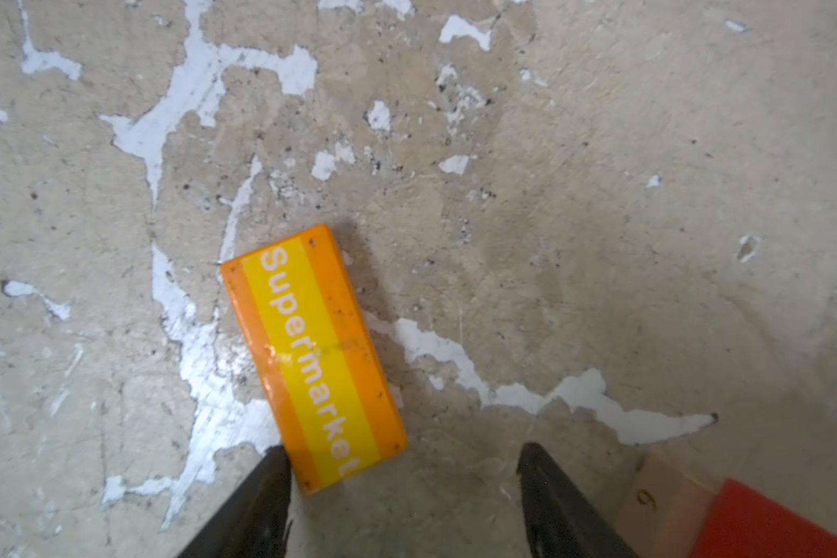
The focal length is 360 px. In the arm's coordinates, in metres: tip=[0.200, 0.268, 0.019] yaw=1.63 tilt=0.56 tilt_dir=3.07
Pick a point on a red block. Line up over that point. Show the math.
Red block: at (756, 543)
Spot straight below the gripper: (395, 449)
Gap right in the picture ≈ 0.084 m
Gap up in the picture ≈ -0.013 m
Picture right, in the arm's axes = (cos(yaw), sin(yaw)) = (cos(1.63), sin(1.63)) = (-0.059, 0.998)
Picture up, in the arm's axes = (-sin(yaw), cos(yaw)) = (-0.998, -0.059)
Move = gap right · picture right + gap up · picture up = 0.084 · (-0.059, 0.998) + (-0.013) · (-0.998, -0.059) = (0.008, 0.085) m
Target = tip + move = (0.200, 0.268) + (0.008, 0.085) = (0.208, 0.353) m
Distance to move = √(0.008² + 0.085²) = 0.085 m
Already lined up (within 0.02 m)? 0.085 ≥ 0.02, so no
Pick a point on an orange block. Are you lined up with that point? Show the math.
Orange block: at (298, 312)
Spot straight below the gripper: (395, 449)
Gap right in the picture ≈ -0.025 m
Gap up in the picture ≈ 0.038 m
Picture right, in the arm's axes = (cos(yaw), sin(yaw)) = (cos(1.63), sin(1.63)) = (-0.059, 0.998)
Picture up, in the arm's axes = (-sin(yaw), cos(yaw)) = (-0.998, -0.059)
Move = gap right · picture right + gap up · picture up = -0.025 · (-0.059, 0.998) + 0.038 · (-0.998, -0.059) = (-0.036, -0.027) m
Target = tip + move = (0.200, 0.268) + (-0.036, -0.027) = (0.164, 0.241) m
Distance to move = √((-0.036)² + (-0.027)²) = 0.045 m
Lined up (within 0.02 m)? 0.045 ≥ 0.02, so no
